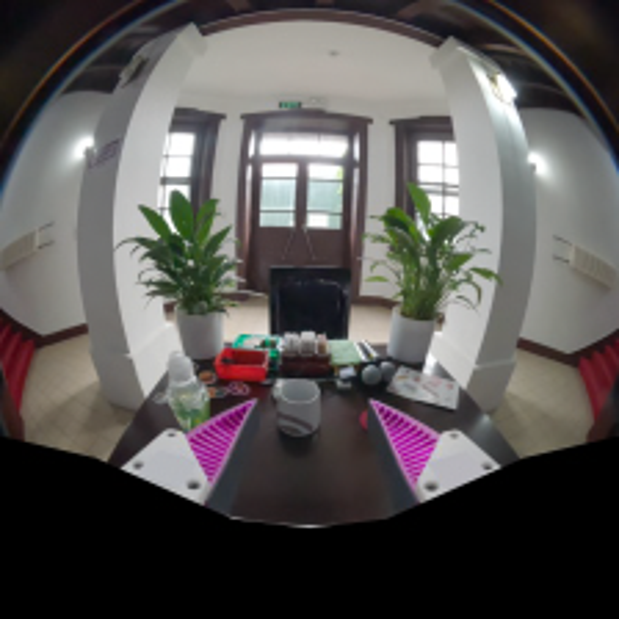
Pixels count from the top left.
Prompt: At what distance from the camera does the white cup appear? Answer in a sentence.
Response: The white cup sits about 0.44 m away.

Prompt: width of the white cup? Answer in a sentence.
Response: It's about 0.08 m across.

Prompt: Need depth of the dark tabletop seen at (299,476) from the camera. Tell me briefly.
Response: Around 0.35 m.

